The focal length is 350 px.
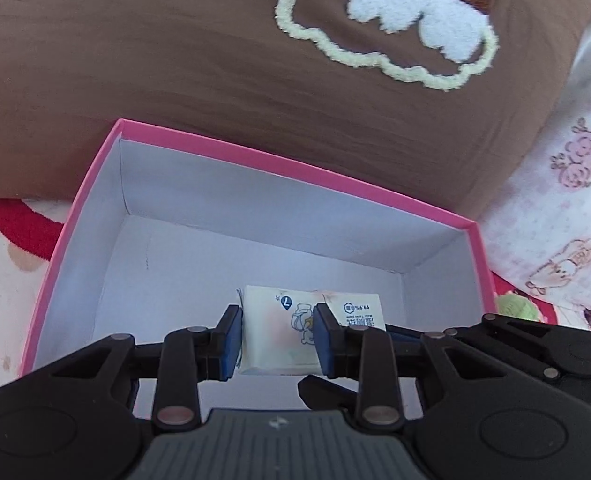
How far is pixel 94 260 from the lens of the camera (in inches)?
8.03

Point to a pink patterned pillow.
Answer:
[578,206]

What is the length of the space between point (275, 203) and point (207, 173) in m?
0.054

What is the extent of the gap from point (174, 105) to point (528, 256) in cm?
43.2

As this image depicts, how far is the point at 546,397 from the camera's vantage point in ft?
0.186

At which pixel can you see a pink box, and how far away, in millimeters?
[273,164], 220 millimeters

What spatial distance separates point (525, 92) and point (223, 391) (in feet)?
1.071

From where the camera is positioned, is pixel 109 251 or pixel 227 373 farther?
pixel 109 251

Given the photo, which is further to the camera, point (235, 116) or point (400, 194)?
point (400, 194)

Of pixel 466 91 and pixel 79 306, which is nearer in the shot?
pixel 79 306

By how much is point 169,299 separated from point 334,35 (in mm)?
220

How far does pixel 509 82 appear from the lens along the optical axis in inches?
8.09

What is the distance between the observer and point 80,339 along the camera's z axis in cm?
18.8

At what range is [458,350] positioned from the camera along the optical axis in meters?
0.087

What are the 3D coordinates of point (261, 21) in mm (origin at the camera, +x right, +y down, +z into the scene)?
(-19, -130, 178)

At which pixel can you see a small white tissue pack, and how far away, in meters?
(280, 339), 0.149 meters

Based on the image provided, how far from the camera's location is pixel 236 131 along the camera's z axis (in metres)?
0.213

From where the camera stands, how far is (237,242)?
0.298 meters

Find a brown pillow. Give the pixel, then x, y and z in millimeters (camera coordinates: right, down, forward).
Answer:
(132,61), at (-97, -109, 175)

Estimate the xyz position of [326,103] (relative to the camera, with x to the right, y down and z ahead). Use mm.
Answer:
(21, -87, 210)

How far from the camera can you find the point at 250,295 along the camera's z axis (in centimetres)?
15.3
